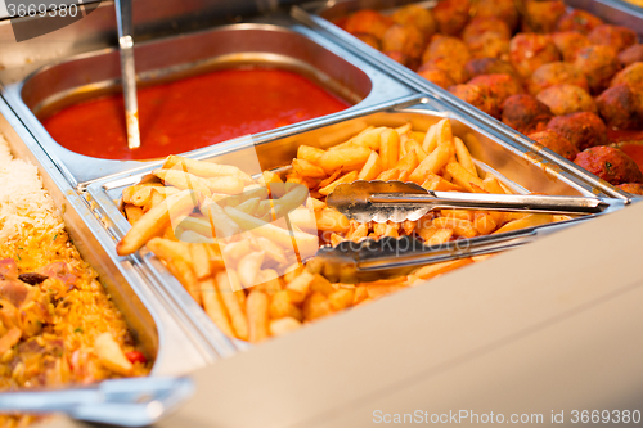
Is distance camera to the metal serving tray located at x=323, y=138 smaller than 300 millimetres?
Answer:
No
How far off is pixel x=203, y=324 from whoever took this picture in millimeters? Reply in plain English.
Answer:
In this image, the depth of pixel x=203, y=324 is roughly 400 millimetres.
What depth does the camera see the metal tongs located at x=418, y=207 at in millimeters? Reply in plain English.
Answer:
The depth of the metal tongs located at x=418, y=207 is 478 millimetres.
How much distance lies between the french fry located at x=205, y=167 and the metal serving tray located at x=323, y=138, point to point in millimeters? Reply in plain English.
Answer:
The straight-line distance between the french fry located at x=205, y=167 and the metal serving tray located at x=323, y=138 is 117 millimetres.
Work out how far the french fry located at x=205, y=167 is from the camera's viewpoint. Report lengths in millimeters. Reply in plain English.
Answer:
From where the picture was taken, the french fry located at x=205, y=167 is about 501 millimetres away.
